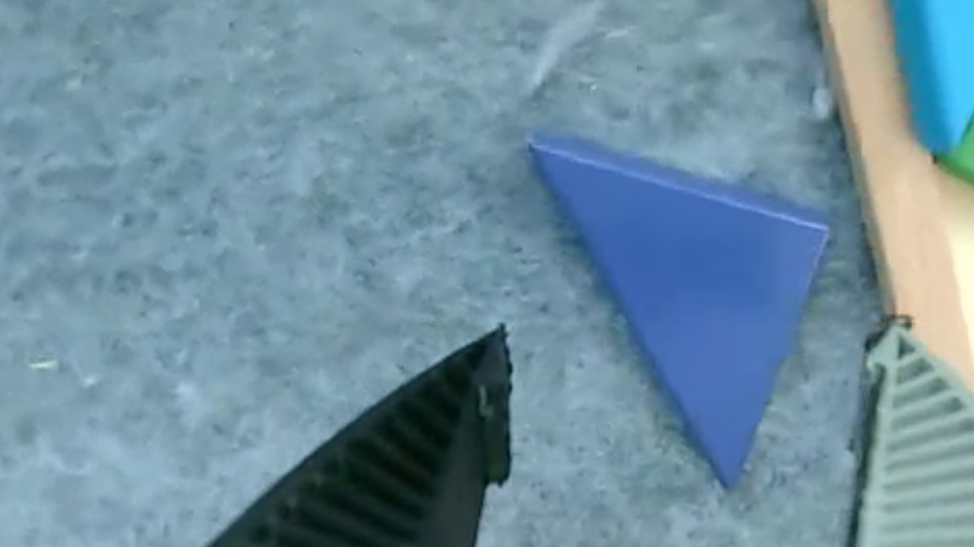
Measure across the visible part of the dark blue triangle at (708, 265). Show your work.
Physical span ~ 3.3 cm
Opposite edges: (624, 314), (808, 208)
Apparent span = sqrt((808 - 624)**2 + (314 - 208)**2) = 212 px
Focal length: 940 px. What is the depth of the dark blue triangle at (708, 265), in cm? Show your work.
Depth = focal length * physical span / apparent span = 940 * 3.3 / 212 = 14.6 cm
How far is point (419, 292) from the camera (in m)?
0.155
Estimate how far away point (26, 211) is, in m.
0.155
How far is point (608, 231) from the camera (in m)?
0.147
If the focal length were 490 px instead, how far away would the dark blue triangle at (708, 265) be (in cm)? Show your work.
Depth = focal length * physical span / apparent span = 490 * 3.3 / 212 = 7.6 cm
